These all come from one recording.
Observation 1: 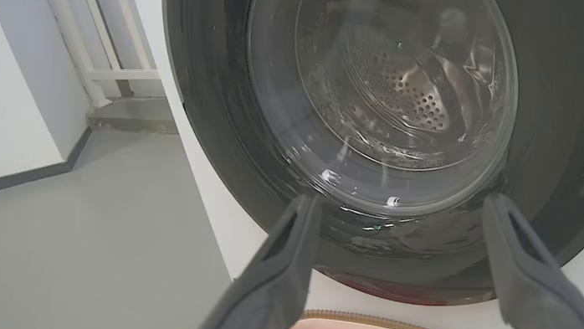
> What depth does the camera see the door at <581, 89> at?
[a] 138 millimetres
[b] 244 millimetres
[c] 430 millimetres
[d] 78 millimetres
b
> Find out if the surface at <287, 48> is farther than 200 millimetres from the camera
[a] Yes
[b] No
a
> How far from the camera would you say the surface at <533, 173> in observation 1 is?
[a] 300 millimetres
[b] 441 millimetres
a
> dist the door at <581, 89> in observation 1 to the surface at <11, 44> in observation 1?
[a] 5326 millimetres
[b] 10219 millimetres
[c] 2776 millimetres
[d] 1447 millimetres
d
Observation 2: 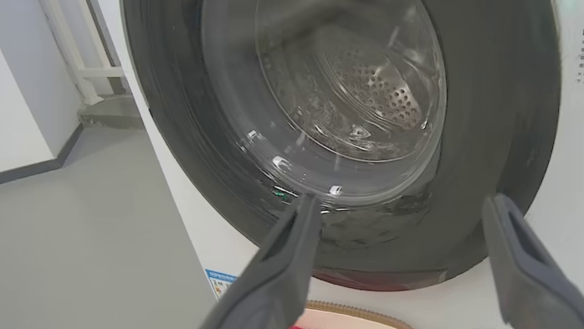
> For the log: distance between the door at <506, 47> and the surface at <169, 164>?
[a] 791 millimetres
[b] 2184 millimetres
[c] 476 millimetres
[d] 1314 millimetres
c
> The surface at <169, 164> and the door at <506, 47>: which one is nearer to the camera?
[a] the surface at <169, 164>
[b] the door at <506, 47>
b
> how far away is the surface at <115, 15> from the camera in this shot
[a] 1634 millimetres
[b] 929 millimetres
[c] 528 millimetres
c
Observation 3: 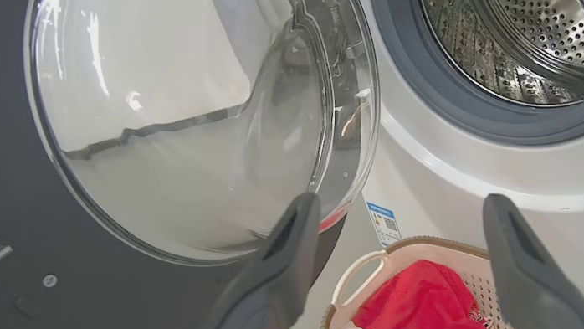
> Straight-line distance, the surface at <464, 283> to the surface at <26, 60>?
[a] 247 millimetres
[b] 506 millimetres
b
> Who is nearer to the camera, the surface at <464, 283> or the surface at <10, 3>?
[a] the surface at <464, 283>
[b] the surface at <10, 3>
b
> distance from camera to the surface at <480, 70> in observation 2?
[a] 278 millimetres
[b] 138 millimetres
a
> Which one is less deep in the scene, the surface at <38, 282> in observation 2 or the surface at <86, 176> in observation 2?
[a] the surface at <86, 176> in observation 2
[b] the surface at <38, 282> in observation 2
b
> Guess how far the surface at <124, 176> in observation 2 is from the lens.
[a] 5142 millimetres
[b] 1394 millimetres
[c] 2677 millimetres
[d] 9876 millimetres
b
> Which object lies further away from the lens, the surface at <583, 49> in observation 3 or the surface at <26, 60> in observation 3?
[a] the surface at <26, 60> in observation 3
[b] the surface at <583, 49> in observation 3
b
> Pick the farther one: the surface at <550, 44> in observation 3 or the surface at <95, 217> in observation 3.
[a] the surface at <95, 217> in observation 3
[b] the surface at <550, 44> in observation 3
b
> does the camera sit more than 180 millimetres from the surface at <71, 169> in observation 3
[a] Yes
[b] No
a
